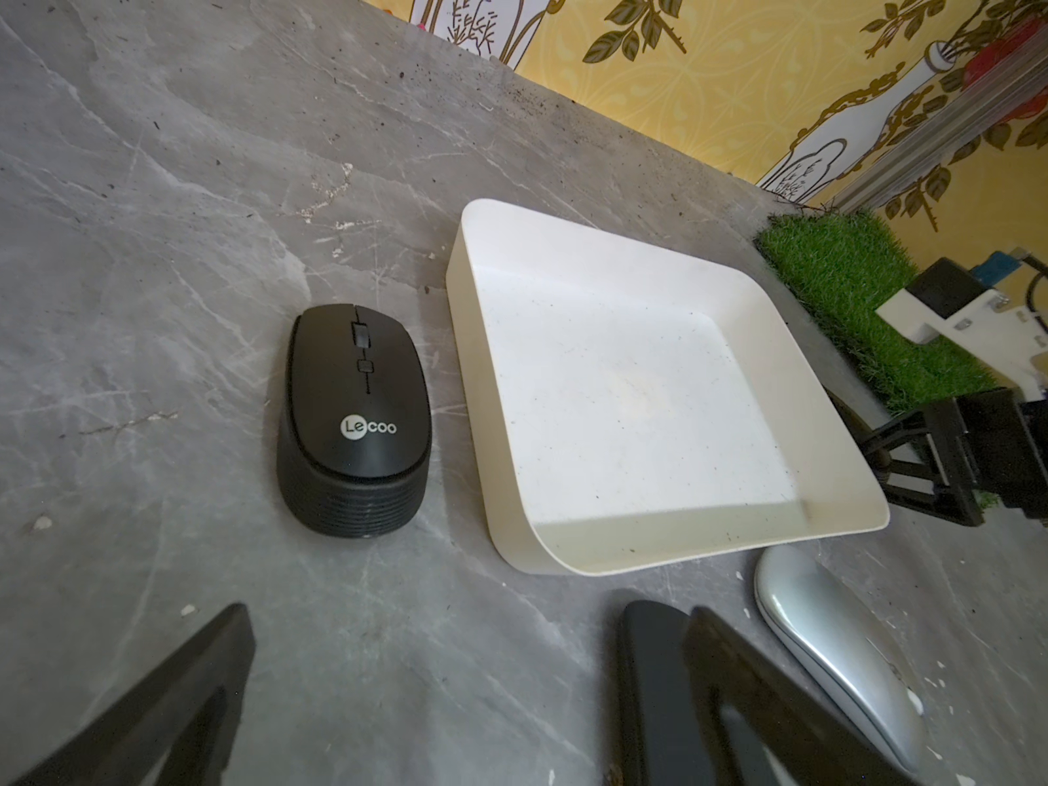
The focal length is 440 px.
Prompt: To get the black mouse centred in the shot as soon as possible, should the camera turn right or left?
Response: left

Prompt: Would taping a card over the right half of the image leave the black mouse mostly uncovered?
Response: yes

